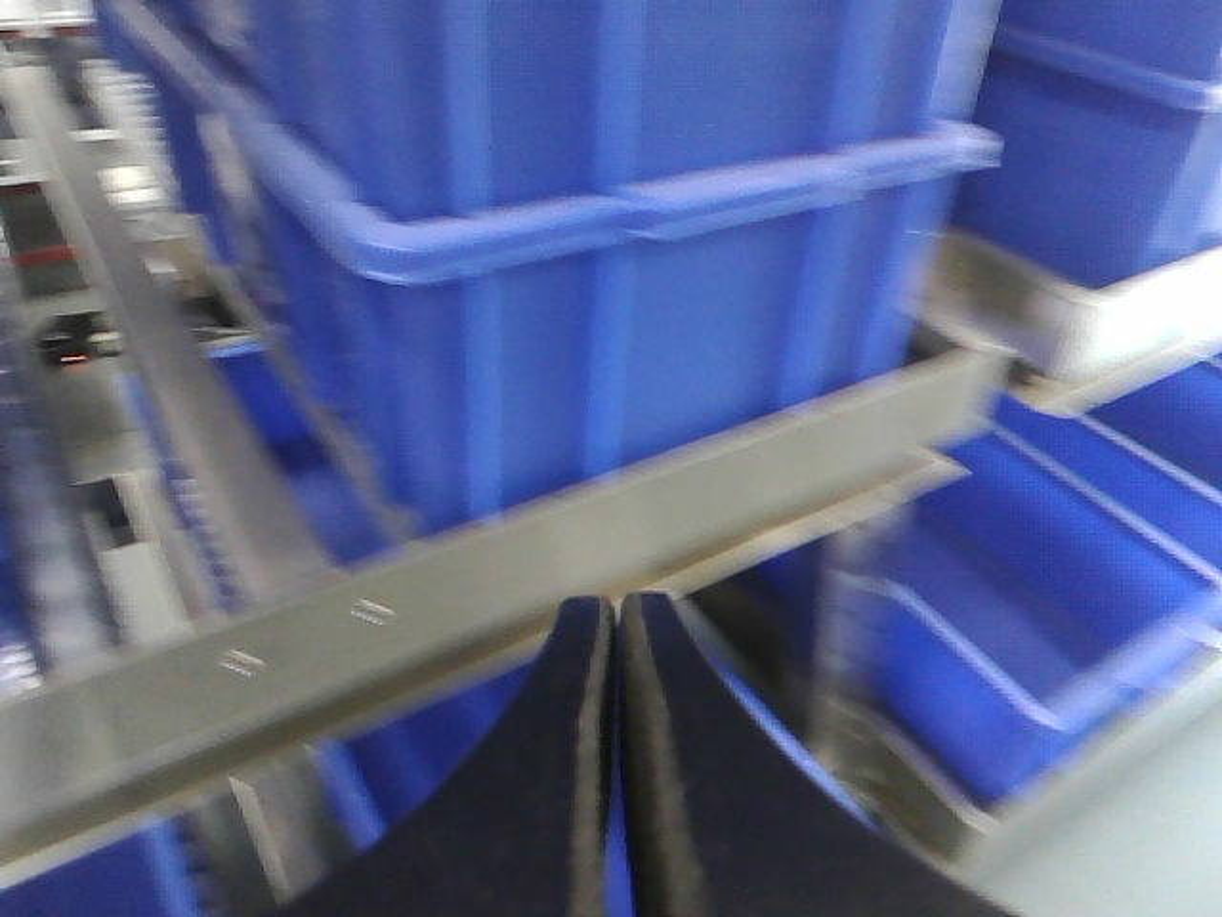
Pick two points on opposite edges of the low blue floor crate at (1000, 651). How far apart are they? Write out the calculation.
True size ≈ 35.4 cm
Edges: (926, 749), (1115, 502)
Size in the image = sqrt((1115 - 926)^2 + (749 - 502)^2) = 311 px
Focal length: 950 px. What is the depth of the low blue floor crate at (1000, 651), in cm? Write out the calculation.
Distance from the camera = focal length * true size / size in the image = 950 * 35.4 / 311 = 108.1 cm
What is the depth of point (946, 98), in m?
0.522
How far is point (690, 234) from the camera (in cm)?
44.8
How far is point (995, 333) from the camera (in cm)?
73.3
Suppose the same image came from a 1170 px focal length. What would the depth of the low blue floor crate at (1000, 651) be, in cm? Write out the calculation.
Distance from the camera = focal length * true size / size in the image = 1170 * 35.4 / 311 = 133.2 cm
